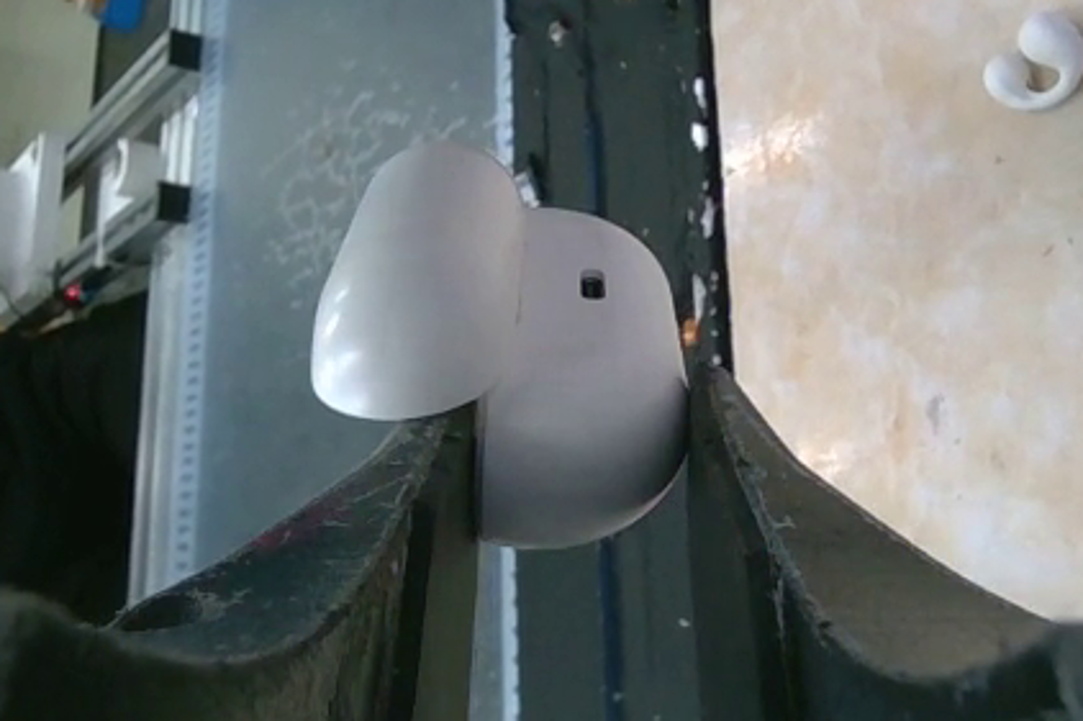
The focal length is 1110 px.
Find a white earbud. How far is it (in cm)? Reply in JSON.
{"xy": [1053, 47], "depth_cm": 29.4}
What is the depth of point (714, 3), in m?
0.41
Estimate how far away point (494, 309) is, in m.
0.13
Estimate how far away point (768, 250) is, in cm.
37.8
